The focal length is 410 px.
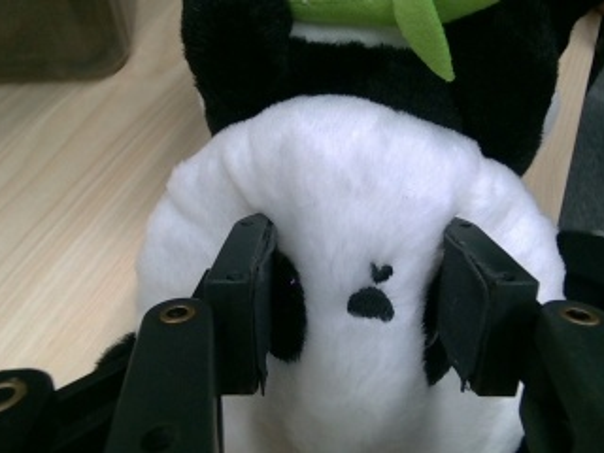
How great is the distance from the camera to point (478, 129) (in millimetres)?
124

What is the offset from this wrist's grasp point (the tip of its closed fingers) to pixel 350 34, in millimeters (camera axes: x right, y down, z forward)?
(0, -65, 11)

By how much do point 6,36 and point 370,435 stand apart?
0.242 meters

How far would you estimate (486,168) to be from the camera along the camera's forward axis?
10.9 cm

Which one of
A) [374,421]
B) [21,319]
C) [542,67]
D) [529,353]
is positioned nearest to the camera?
[529,353]

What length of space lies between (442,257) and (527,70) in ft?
0.224

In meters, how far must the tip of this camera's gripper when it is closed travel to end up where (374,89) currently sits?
0.051

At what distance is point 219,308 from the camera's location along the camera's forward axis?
7.4 centimetres

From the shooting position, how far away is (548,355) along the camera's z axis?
63 mm

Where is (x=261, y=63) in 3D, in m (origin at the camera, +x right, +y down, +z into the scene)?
(-0.013, -0.051, 0.128)

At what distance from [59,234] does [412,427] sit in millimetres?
176

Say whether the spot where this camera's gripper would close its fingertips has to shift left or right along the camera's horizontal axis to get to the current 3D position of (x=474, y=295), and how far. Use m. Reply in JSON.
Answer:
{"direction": "right", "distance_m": 0.019}

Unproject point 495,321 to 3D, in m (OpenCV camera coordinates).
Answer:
(0.035, 0.017, 0.072)

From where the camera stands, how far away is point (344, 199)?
0.311ft

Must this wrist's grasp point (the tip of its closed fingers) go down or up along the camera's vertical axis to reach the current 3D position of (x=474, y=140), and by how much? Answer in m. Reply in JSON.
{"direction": "up", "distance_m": 0.032}

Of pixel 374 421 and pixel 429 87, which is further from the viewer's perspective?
pixel 429 87

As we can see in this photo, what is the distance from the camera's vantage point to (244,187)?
0.107m

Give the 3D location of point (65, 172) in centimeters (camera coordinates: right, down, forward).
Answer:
(-11.9, -2.7, 20.8)

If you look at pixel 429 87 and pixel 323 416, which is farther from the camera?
pixel 429 87

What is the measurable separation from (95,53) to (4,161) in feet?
0.240

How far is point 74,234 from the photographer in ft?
0.636

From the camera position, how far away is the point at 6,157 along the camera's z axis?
209 millimetres

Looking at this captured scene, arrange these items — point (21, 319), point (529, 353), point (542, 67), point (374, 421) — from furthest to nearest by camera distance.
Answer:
point (21, 319), point (542, 67), point (374, 421), point (529, 353)

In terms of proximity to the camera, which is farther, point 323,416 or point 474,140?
point 474,140

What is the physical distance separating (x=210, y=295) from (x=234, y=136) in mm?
52

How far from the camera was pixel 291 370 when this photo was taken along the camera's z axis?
9.8 centimetres
